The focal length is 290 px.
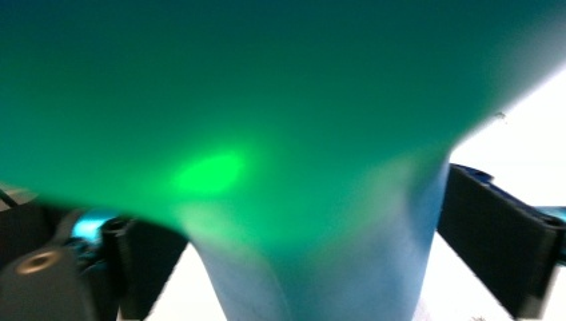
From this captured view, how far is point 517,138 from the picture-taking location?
0.183 metres

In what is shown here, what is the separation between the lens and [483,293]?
0.128 m

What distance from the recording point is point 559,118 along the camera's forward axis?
0.189 m

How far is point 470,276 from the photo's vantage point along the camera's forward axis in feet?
0.439

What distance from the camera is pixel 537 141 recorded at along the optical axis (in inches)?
7.05

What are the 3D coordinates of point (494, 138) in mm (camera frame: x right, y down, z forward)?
(137, -14, 186)

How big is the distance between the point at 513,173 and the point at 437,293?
0.090m

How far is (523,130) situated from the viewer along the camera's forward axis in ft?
0.612

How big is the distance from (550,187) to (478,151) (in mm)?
39

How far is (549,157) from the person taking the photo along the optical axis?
0.170 metres

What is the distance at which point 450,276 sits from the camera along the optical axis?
0.442ft

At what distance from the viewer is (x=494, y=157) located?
176 mm

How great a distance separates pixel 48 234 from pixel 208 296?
19.9 cm

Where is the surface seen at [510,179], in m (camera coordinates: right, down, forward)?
(0.130, 0.011, 0.164)

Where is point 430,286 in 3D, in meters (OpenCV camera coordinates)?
(0.068, 0.059, 0.133)
